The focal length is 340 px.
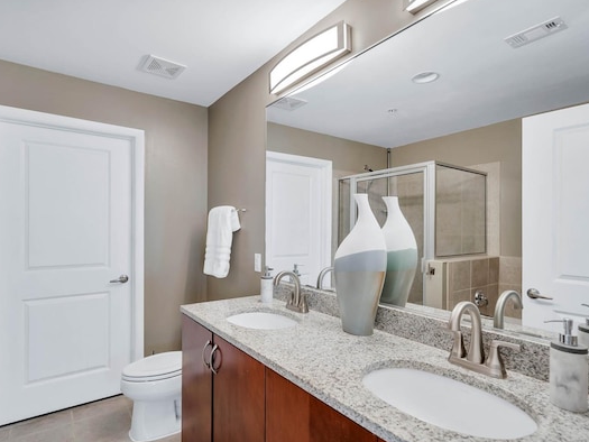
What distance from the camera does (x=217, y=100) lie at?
270cm

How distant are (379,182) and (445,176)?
0.28m

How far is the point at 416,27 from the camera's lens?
4.31 ft

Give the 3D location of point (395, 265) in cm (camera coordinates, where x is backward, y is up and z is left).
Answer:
(-141, -18, -41)

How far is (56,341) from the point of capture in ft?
7.36

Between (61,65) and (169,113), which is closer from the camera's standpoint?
(61,65)

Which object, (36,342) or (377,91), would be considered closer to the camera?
(377,91)

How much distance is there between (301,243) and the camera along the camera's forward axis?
1.92 meters

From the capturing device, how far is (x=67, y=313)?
2.28m

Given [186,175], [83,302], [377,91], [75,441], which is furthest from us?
[186,175]

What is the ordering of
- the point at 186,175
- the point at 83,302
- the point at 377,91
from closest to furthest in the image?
the point at 377,91
the point at 83,302
the point at 186,175

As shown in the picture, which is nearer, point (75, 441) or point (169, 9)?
point (169, 9)

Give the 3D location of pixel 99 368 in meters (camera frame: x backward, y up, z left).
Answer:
(-2.38, -1.05, 1.39)

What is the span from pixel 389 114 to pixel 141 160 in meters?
1.86

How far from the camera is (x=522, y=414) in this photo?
2.76 feet

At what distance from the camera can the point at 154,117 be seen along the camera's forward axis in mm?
2588

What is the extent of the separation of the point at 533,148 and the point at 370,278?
25.9 inches

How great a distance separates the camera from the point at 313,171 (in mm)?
1823

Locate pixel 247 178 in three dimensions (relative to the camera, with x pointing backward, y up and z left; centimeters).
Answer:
(-232, 29, 32)

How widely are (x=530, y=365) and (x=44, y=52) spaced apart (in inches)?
107

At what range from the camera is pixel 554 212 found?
1002mm

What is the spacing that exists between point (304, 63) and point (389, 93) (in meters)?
0.50

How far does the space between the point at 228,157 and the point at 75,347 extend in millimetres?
1705
